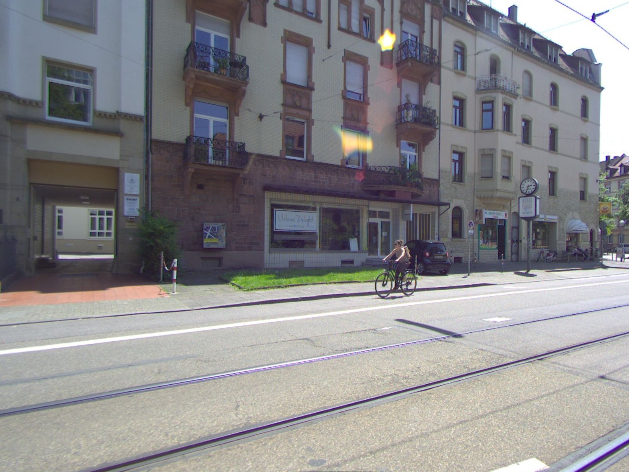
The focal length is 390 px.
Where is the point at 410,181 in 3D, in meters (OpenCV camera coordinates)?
(5.46, -2.99, 21.68)

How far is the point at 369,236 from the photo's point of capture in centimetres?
2463

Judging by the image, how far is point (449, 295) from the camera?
1069 cm

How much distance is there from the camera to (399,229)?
2222 centimetres

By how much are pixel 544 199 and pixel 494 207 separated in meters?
6.74

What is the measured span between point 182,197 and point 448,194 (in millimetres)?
16135

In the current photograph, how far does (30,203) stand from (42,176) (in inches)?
43.4

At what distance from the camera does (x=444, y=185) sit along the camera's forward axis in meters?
24.1

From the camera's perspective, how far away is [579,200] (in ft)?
107

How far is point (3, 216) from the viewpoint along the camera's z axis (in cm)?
1339

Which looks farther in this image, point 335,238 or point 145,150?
point 335,238

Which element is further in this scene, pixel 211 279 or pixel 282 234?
pixel 282 234

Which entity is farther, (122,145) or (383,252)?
(383,252)

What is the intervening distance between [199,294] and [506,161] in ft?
76.2

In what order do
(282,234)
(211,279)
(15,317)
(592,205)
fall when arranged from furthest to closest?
(592,205) > (282,234) > (211,279) > (15,317)

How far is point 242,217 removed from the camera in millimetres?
17633

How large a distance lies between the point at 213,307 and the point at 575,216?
1335 inches

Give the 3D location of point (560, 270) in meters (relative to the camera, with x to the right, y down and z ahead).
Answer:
(14.22, 1.93, 21.40)

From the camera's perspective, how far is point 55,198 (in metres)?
21.7

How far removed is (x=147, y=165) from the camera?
15743 millimetres

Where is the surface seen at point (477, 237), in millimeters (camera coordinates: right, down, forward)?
(11039, 91, 25551)

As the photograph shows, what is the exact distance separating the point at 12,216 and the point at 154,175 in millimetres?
4623

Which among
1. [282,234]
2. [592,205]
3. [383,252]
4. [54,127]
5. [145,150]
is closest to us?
[54,127]
